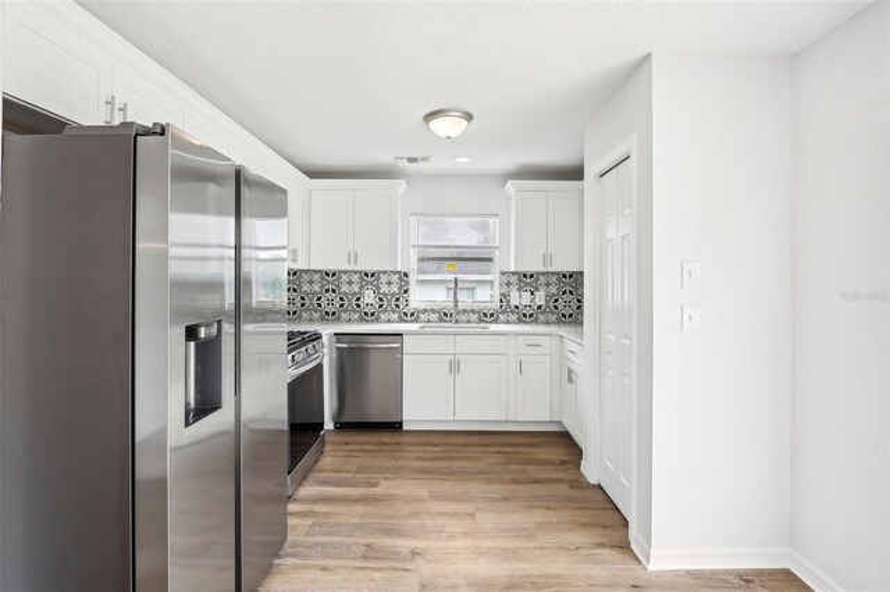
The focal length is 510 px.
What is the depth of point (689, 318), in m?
2.35
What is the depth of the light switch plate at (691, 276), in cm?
235.4
